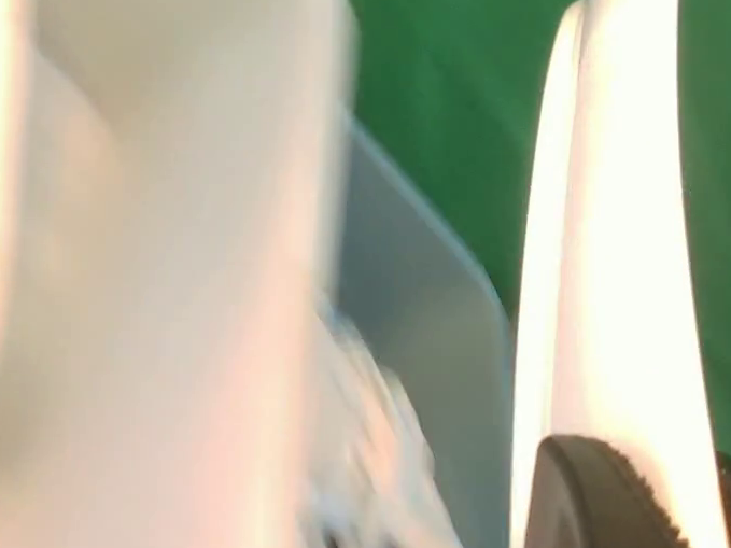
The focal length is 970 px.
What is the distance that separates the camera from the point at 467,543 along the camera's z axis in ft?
1.84

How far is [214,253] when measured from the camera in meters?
0.38

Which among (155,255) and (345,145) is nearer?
(155,255)

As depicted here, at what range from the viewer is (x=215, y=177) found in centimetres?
40.5

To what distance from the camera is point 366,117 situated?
0.58m

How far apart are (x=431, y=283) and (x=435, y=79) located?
0.510ft

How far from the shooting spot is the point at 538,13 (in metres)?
0.52

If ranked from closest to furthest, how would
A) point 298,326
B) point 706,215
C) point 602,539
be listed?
1. point 602,539
2. point 298,326
3. point 706,215

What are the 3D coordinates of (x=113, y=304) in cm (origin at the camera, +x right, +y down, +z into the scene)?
(-10.5, 1.3, 39.8)

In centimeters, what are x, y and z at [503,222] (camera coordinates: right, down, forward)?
(8.8, -3.4, 64.1)

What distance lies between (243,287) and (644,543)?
26.7 cm

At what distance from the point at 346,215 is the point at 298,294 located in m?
0.26

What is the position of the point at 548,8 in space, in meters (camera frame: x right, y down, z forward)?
(0.095, -0.140, 0.521)

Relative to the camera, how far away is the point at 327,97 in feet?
1.43

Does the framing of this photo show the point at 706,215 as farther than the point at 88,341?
Yes

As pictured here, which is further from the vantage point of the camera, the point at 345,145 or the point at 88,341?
the point at 345,145

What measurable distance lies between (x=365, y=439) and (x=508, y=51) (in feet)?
0.75

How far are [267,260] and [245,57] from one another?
5.34 inches

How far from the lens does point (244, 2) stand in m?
0.47

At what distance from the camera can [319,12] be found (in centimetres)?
46.3

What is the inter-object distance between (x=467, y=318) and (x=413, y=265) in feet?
0.16

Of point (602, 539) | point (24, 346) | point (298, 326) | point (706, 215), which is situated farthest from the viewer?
point (706, 215)

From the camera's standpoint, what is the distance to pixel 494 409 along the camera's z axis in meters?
0.60
